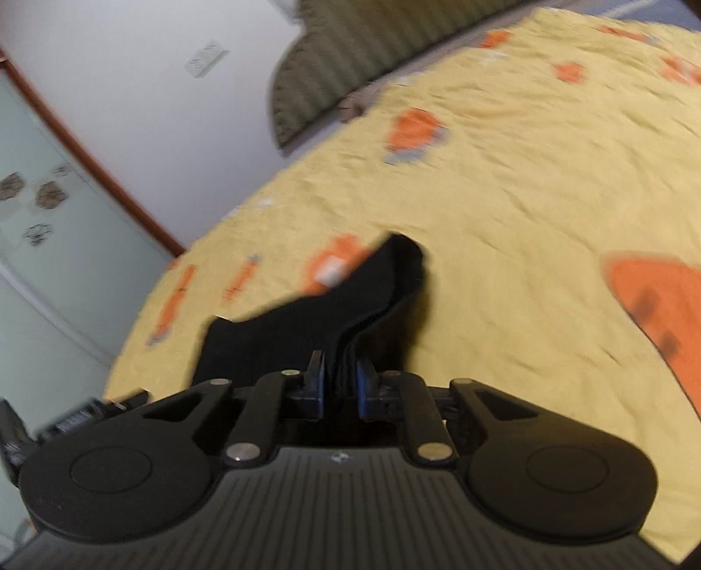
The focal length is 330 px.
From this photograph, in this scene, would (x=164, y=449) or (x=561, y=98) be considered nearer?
(x=164, y=449)

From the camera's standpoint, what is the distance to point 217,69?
1.051 metres

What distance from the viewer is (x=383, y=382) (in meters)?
0.098

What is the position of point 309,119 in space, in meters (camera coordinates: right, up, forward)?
(-0.145, 0.666, 1.197)

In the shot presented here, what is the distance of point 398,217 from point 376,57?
1.134m

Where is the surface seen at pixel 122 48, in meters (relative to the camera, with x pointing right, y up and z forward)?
(-0.987, 1.044, 0.896)

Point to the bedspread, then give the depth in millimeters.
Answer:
[525, 197], 240 millimeters

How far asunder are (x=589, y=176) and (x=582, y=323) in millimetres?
143

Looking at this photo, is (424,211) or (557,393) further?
(424,211)

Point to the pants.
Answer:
(306, 324)

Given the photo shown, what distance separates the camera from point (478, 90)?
429 mm

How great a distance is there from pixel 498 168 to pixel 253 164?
1.235 m

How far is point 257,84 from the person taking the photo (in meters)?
1.118

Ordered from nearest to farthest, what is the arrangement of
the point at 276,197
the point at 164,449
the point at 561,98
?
the point at 164,449 < the point at 561,98 < the point at 276,197

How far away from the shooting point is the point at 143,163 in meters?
1.214

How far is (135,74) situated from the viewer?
0.985 m

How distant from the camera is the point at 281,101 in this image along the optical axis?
113.7 cm

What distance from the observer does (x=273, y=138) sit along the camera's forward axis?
1.262 metres

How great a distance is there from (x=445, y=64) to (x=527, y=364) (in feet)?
2.466
